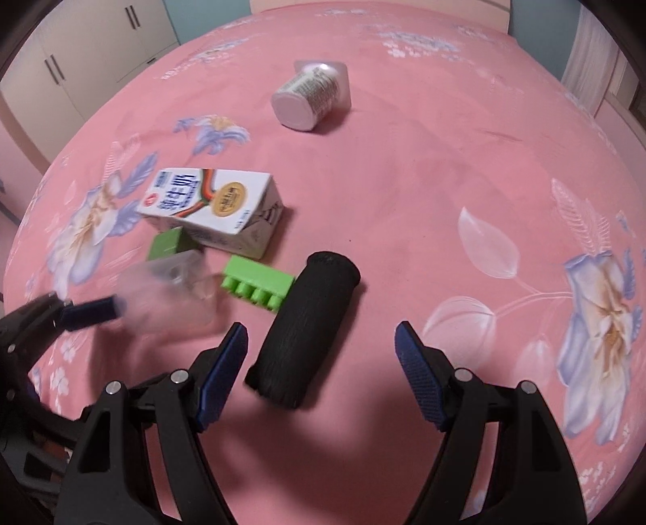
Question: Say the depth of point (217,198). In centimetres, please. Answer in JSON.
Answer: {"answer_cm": 15.2}

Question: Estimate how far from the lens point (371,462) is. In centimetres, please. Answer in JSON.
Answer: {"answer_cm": 10.2}

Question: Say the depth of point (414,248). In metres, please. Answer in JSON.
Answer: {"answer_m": 0.155}

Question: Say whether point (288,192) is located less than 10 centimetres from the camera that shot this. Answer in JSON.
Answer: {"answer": false}

